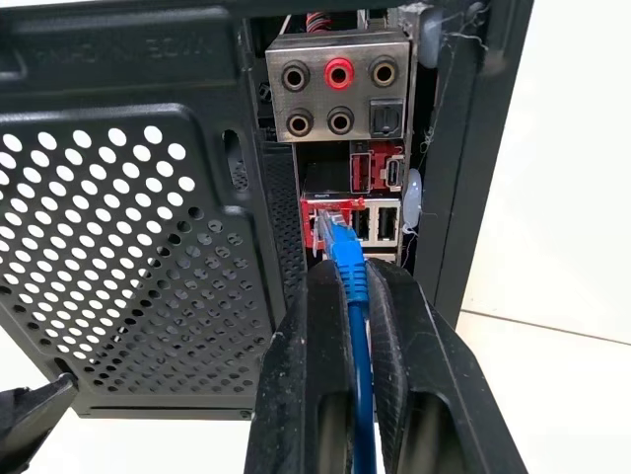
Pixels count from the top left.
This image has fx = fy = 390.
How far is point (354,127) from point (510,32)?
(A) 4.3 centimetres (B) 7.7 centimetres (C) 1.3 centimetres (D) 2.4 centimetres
A
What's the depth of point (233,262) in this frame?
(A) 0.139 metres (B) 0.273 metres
A
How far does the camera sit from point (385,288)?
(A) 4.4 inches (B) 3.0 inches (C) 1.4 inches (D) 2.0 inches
B
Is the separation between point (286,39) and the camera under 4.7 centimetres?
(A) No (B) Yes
A
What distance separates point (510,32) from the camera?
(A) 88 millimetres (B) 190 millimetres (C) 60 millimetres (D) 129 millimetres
A
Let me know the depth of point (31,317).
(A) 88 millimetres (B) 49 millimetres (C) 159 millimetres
C
